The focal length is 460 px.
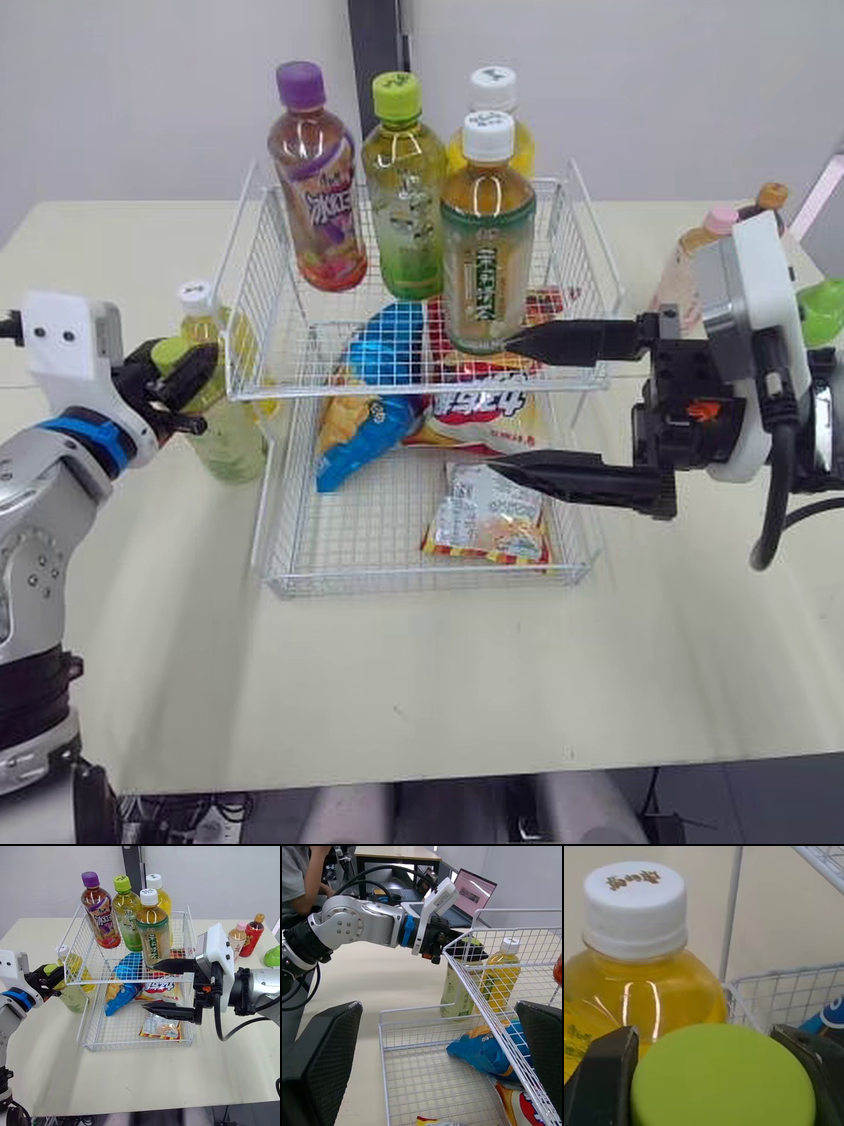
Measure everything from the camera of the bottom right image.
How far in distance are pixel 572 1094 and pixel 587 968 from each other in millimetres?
72

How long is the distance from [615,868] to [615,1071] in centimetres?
7.3

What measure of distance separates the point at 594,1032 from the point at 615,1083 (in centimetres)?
6.4

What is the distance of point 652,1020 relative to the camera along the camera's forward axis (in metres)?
0.13

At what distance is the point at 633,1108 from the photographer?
0.229ft

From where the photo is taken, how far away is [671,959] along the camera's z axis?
0.433ft

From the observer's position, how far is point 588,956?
0.14 m

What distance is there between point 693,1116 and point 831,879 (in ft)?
0.35

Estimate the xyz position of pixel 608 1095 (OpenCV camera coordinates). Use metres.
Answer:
(-0.015, 0.017, 0.070)

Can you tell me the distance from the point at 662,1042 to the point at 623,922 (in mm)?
48

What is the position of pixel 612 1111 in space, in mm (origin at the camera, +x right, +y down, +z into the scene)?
(-14, 19, 66)

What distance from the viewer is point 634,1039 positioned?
0.09 metres

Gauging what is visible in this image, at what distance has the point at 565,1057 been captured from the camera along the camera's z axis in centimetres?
14.0

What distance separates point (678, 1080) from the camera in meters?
0.07

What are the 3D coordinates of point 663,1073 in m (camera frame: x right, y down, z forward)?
(-0.007, 0.014, 0.074)

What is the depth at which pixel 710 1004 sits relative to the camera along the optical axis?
14.1 cm

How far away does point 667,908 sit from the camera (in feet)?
0.39
